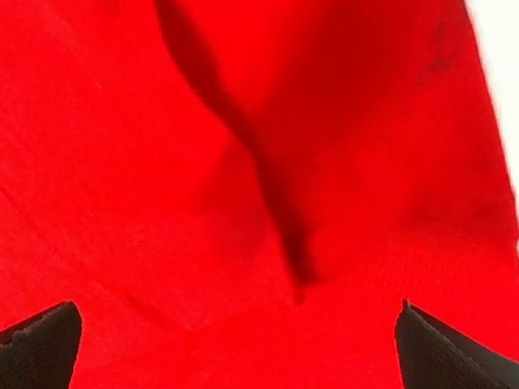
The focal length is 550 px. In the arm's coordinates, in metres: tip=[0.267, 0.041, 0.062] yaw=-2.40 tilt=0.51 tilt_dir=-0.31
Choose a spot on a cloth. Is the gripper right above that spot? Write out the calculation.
Cloth: pixel (212, 133)
Where the gripper would land: (278, 245)
Error right in the picture ≈ -0.024 m
Error up in the picture ≈ 0.038 m
Picture right, in the arm's axes = (cos(yaw), sin(yaw)) = (cos(-2.40), sin(-2.40)) = (-0.737, -0.675)
Picture up, in the arm's axes = (-sin(yaw), cos(yaw)) = (0.675, -0.737)
Move = error right * picture right + error up * picture up = -0.024 * (-0.737, -0.675) + 0.038 * (0.675, -0.737) = (0.043, -0.012) m
Target = tip + move = (0.267, 0.041) + (0.043, -0.012) = (0.310, 0.029) m
Distance to move = sqrt(0.043^2 + (-0.012)^2) = 0.045 m
Lined up (within 0.02 m)? 0.045 >= 0.02, so no
